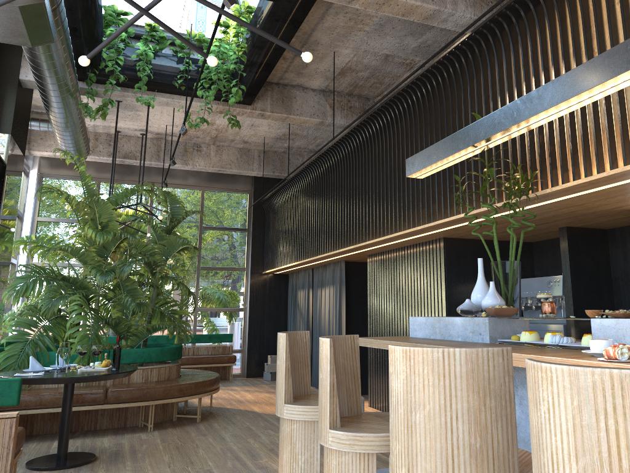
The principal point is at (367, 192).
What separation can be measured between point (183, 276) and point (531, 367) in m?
10.3

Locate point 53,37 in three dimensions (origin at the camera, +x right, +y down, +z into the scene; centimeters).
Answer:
(-253, -125, 440)

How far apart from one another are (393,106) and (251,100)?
228 centimetres

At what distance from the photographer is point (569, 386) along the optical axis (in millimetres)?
1208

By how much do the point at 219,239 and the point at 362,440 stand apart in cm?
931

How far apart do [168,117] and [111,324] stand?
3811 millimetres

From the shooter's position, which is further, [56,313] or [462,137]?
[56,313]

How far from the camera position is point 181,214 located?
7.55m

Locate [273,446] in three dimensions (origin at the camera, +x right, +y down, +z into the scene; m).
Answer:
(-0.89, 2.41, 5.19)

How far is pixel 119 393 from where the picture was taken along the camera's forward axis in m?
5.72

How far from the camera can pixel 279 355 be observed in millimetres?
3328

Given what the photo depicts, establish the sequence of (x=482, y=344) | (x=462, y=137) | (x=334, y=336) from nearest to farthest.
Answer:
(x=334, y=336), (x=482, y=344), (x=462, y=137)

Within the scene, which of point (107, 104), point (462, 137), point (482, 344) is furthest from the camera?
point (107, 104)

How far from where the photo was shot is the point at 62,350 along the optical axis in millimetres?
4606

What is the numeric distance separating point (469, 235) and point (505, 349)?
158 inches

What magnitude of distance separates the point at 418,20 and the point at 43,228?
8276 millimetres

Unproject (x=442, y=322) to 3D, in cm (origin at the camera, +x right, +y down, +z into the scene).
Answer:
(52, 90, 378)

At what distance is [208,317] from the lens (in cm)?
1082

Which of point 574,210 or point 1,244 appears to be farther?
point 1,244

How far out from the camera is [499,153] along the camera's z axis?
438 centimetres

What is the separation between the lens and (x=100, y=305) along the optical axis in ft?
23.7

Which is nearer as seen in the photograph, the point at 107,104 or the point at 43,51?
the point at 43,51

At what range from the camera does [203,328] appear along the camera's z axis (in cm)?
1075
